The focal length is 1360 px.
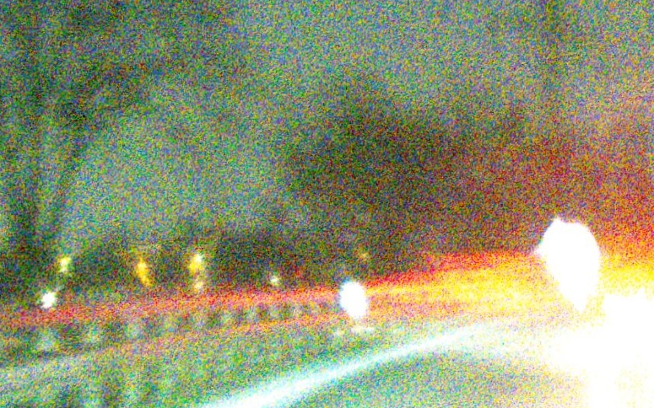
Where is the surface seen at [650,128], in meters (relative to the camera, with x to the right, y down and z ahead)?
(14.39, -3.26, 59.97)

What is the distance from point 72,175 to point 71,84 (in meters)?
2.10

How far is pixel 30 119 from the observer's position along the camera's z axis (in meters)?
25.4

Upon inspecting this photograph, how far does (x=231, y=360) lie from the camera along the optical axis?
19570mm

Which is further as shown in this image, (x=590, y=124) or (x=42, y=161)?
(x=590, y=124)

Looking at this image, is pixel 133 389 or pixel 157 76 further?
pixel 157 76

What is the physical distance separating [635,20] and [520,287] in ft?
40.8

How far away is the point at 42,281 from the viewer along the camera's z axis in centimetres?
2513

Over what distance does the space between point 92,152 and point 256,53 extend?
3.43 meters

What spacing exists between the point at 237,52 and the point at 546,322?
3897cm

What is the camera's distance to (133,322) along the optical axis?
15614mm

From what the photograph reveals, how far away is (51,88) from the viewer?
2363 cm

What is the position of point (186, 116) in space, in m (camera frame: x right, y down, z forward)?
(-2.57, -1.55, 26.11)

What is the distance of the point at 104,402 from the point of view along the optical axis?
14.3 meters

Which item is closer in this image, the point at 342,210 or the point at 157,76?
the point at 157,76

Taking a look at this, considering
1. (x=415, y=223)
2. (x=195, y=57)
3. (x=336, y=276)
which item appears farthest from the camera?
(x=415, y=223)

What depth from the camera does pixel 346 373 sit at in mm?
20596

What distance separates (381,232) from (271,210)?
1009cm

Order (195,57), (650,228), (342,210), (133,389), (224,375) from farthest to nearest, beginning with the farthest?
(650,228) > (342,210) > (195,57) > (224,375) > (133,389)

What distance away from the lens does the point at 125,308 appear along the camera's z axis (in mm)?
14757

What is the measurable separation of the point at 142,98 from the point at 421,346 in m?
7.27

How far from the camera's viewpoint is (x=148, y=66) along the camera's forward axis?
82.1 ft

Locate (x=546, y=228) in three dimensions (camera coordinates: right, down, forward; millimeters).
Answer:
(9912, 1013, 61301)
